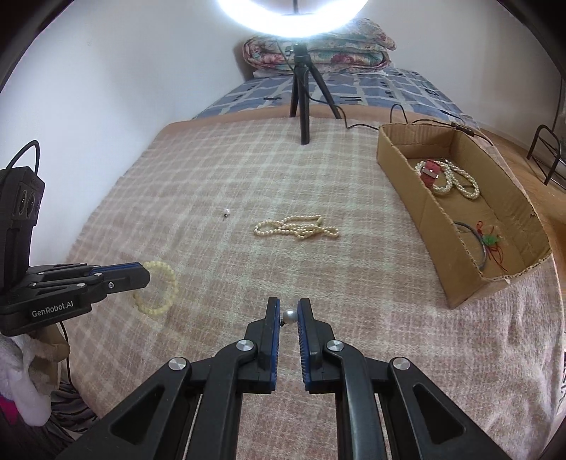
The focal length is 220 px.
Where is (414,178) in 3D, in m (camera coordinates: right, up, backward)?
(0.138, 0.072, -0.195)

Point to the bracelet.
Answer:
[166,287]

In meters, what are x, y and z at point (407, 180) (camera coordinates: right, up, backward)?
(0.142, 0.075, -0.215)

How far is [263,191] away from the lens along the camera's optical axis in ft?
0.984

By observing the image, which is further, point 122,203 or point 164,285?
point 122,203

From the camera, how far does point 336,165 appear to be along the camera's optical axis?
1.020 feet

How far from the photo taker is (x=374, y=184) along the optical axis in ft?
0.906

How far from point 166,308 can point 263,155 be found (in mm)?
289

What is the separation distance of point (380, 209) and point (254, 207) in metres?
0.162

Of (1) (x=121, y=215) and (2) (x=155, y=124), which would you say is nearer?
(1) (x=121, y=215)

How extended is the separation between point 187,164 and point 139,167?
19.7 cm

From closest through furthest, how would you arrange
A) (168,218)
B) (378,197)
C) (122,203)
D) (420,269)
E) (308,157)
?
1. (420,269)
2. (378,197)
3. (168,218)
4. (308,157)
5. (122,203)

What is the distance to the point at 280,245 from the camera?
0.242 meters

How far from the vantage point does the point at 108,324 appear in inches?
8.53

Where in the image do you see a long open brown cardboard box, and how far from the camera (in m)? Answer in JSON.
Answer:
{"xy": [399, 158], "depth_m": 0.217}

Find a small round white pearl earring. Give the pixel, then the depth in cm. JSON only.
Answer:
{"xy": [289, 315], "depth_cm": 13.1}

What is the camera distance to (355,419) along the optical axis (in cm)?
4.0

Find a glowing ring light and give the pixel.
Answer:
(293,21)

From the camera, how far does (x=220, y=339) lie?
0.630 ft

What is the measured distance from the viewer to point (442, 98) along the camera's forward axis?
1.844ft

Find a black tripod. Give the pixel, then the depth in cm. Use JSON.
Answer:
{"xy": [302, 105], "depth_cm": 34.1}

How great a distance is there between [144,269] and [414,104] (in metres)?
0.788
